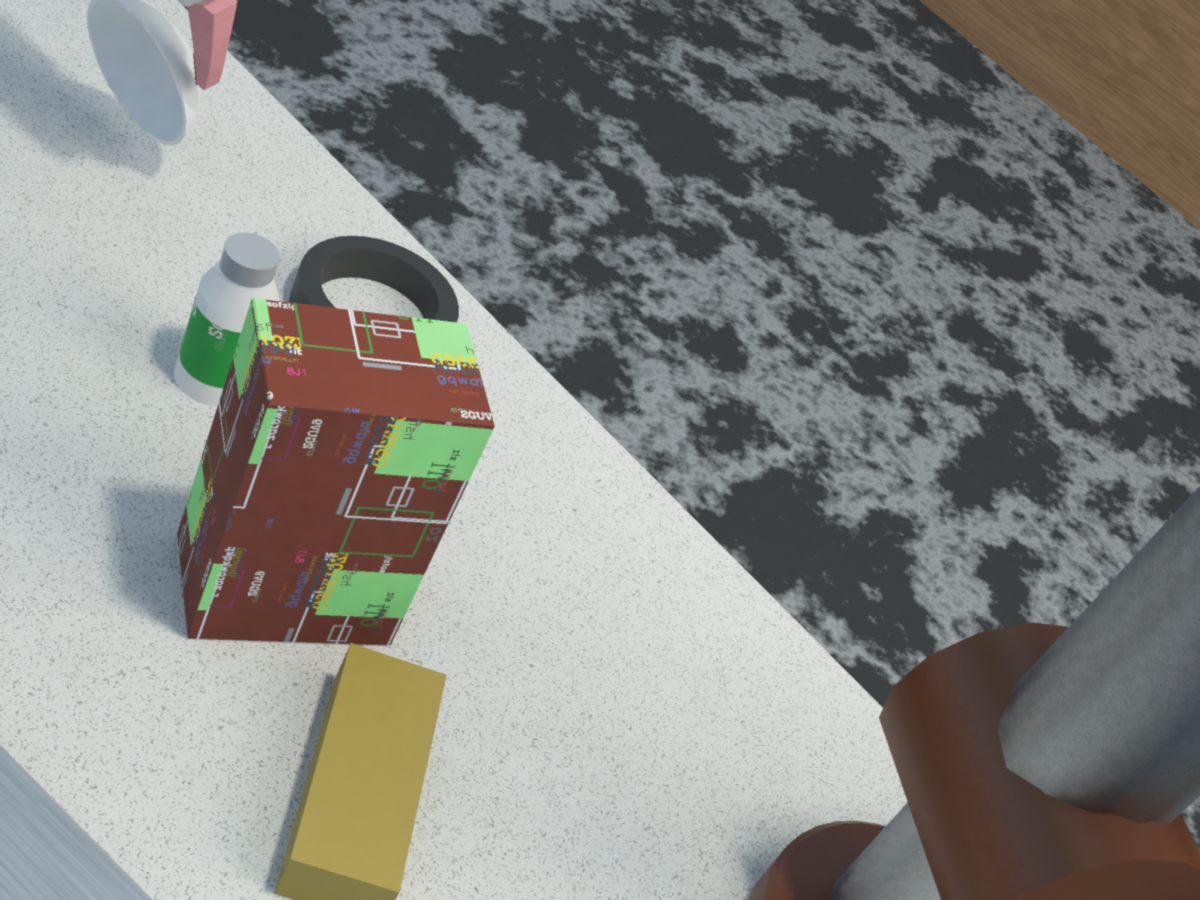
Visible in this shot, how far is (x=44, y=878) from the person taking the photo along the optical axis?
27.70 inches

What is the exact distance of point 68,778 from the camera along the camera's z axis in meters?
0.75

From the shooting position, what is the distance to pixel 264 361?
73.9 cm

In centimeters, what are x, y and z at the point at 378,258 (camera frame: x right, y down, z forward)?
(-14.1, -12.2, 106.6)

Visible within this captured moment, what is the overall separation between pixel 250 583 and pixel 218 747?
0.259 feet

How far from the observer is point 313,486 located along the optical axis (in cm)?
76.9

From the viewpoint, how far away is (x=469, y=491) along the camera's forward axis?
978mm

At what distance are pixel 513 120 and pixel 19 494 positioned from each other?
1.87 metres

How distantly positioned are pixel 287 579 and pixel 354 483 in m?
0.07

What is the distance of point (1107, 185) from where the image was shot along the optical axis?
3.29 meters

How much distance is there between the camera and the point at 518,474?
39.51 inches

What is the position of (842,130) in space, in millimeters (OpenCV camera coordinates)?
(439, -579, 3034)

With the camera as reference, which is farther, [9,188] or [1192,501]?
[9,188]

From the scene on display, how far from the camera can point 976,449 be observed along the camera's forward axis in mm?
2489

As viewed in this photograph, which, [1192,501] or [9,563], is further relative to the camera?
[9,563]

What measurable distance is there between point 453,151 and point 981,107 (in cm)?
128.8

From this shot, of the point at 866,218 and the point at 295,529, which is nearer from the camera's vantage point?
the point at 295,529
